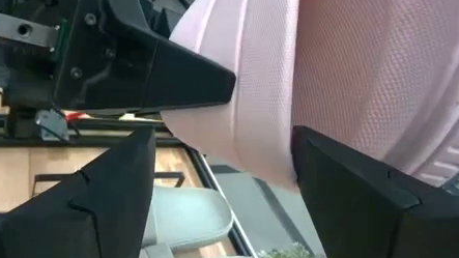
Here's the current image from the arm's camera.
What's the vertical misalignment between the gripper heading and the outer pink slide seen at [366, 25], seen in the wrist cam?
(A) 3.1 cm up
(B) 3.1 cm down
A
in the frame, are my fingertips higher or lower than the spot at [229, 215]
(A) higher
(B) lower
A
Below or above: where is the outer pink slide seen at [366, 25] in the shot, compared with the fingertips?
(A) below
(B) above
B
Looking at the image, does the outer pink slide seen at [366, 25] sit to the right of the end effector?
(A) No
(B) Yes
B
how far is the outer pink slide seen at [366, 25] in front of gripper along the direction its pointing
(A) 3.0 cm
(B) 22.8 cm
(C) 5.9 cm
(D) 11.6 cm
A
